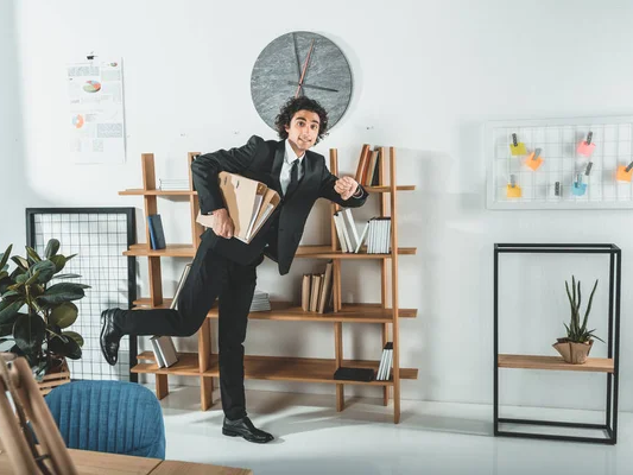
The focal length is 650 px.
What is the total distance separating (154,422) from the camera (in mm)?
2053

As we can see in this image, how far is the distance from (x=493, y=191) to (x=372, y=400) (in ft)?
4.95

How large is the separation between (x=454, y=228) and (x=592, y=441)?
4.55 feet

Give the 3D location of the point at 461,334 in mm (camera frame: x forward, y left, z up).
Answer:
(4001, -891, -595)

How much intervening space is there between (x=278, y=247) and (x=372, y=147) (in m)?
0.92

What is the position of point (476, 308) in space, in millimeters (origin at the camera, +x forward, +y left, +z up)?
(3959, -976, -430)

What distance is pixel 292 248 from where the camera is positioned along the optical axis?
11.8 ft

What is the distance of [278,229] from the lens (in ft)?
11.7

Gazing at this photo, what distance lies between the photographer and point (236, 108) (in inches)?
163

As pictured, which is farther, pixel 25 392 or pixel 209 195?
pixel 209 195

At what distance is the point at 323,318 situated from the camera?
3.80m

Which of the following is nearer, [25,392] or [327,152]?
[25,392]

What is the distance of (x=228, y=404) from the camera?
369cm

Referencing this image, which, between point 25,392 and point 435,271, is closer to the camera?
point 25,392

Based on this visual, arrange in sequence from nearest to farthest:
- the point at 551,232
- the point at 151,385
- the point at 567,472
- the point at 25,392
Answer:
1. the point at 25,392
2. the point at 567,472
3. the point at 551,232
4. the point at 151,385

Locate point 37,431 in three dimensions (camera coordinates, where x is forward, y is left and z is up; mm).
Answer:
(1226, 523, -364)

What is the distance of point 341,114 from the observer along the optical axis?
13.1ft

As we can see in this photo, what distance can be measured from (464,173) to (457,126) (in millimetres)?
284

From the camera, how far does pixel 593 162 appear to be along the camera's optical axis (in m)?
3.69

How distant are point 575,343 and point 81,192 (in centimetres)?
328

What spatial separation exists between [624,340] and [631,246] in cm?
55

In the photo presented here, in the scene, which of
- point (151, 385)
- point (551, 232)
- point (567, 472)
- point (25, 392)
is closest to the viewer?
point (25, 392)

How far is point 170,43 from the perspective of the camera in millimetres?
4199
